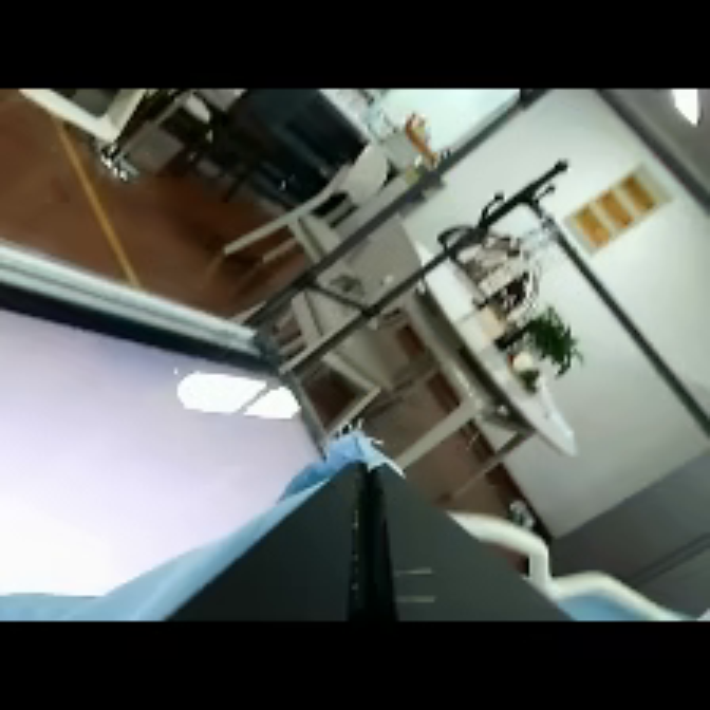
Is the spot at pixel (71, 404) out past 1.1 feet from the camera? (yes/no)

yes

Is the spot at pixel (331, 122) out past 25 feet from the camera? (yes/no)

no

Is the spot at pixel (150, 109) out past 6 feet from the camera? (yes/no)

yes

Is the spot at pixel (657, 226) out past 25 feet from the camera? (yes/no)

no

